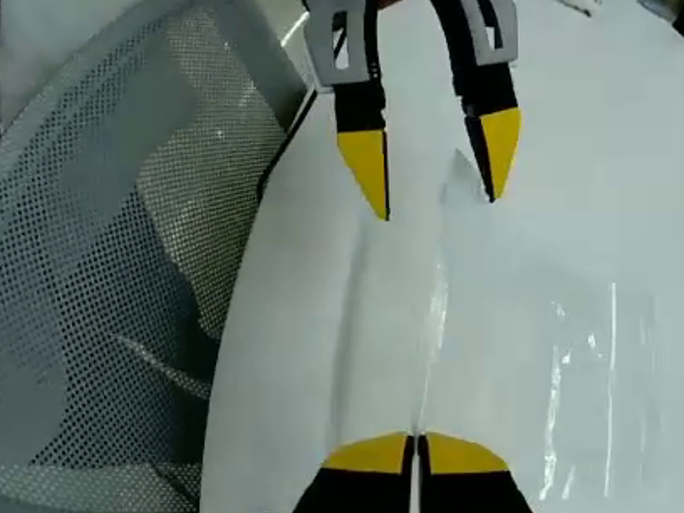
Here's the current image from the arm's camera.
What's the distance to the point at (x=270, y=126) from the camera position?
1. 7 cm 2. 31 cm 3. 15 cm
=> 2
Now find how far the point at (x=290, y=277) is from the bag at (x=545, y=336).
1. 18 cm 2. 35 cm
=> 1
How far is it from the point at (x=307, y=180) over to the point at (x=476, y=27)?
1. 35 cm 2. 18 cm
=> 2
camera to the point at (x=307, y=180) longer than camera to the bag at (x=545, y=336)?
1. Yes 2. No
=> 1
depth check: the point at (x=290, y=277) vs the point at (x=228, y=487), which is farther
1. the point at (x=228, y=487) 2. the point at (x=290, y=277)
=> 2
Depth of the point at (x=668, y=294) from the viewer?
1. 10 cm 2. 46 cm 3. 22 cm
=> 3
